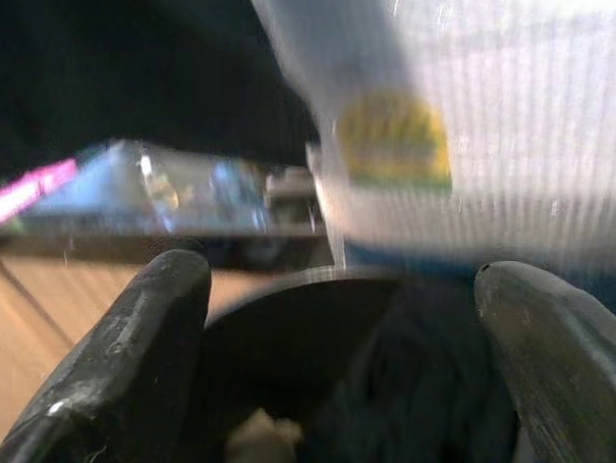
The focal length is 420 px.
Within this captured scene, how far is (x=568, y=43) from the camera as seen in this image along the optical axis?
20.5cm

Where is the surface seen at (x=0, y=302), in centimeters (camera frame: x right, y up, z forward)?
(-73.5, -16.9, 98.1)

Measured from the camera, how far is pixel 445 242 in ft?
1.059

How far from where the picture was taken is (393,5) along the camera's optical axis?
23.1 cm

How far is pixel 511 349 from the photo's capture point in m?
0.086

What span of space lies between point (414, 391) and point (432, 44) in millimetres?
215

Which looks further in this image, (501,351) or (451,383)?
(451,383)

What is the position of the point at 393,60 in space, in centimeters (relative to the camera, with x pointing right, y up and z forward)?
(5.2, 10.3, 25.0)

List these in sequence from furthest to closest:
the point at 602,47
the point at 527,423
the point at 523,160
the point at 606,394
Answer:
1. the point at 523,160
2. the point at 602,47
3. the point at 527,423
4. the point at 606,394

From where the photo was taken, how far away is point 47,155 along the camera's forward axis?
0.787 feet

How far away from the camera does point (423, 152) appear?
0.916 ft

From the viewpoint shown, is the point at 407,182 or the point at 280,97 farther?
the point at 407,182

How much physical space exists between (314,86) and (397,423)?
0.234 metres

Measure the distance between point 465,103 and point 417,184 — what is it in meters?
0.070

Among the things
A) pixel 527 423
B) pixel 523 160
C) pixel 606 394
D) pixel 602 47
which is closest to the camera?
pixel 606 394

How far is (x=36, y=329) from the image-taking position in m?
1.038

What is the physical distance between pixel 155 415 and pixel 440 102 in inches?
9.45

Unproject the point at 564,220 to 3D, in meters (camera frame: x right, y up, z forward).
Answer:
(0.166, 0.007, 0.265)

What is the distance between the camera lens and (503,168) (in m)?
0.260

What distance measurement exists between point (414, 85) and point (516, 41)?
0.059 metres

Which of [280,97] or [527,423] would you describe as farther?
[280,97]

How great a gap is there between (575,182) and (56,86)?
29.0cm

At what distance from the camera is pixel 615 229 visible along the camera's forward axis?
0.256m
